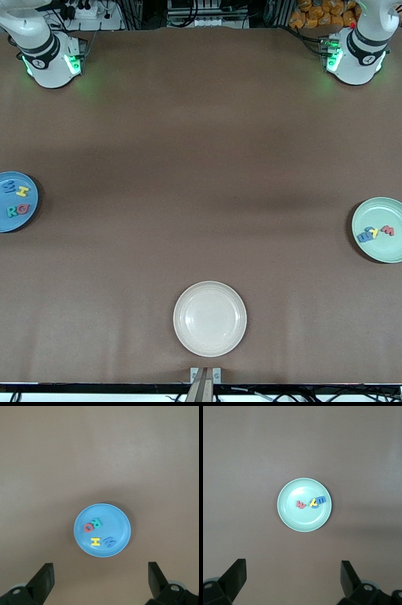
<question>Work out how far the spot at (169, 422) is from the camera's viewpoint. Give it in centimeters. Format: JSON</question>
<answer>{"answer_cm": 49.2}</answer>
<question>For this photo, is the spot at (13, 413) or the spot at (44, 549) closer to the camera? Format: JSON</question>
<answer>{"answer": "spot at (13, 413)"}</answer>
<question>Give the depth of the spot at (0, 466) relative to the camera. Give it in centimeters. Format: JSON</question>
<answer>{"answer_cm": 57.2}</answer>
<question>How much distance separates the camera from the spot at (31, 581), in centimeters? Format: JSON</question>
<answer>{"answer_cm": 11.9}</answer>
